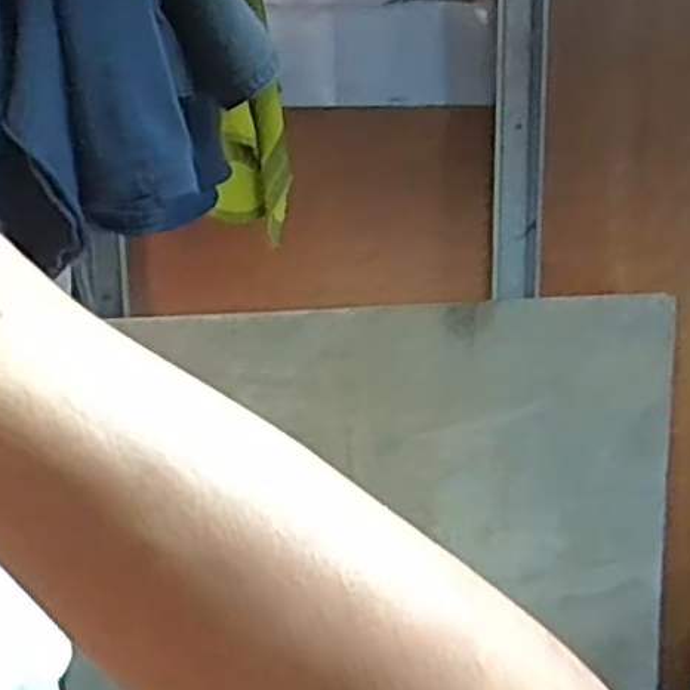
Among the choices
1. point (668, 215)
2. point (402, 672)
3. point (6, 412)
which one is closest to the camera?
point (6, 412)

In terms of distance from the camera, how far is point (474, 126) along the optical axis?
4.626 ft

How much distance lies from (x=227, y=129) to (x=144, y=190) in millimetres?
567

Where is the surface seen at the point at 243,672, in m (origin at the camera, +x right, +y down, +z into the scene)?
(-0.022, 0.068, 0.199)

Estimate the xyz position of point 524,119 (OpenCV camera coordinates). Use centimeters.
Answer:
(28.2, -35.5, 139.4)

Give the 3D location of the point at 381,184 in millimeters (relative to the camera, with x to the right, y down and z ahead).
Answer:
(59, -261, 1446)

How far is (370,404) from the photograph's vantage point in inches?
54.16

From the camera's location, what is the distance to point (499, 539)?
1.449m

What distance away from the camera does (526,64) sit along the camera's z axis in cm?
135.7

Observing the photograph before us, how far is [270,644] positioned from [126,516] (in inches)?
1.63

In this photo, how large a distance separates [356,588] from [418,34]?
1281 mm

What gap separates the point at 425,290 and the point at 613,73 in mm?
468

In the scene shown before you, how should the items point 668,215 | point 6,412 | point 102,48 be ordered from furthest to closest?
point 668,215
point 102,48
point 6,412

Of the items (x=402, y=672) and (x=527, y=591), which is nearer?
(x=402, y=672)

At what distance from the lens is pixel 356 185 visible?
1.445 meters

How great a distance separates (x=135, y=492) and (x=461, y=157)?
1.305 metres

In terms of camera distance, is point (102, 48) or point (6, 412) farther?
point (102, 48)

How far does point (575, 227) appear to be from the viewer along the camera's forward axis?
5.388ft

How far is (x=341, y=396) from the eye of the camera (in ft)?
4.490

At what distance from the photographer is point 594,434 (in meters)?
1.575

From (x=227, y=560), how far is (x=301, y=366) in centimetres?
117.1

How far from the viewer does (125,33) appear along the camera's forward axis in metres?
0.484

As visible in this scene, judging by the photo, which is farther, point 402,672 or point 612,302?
point 612,302
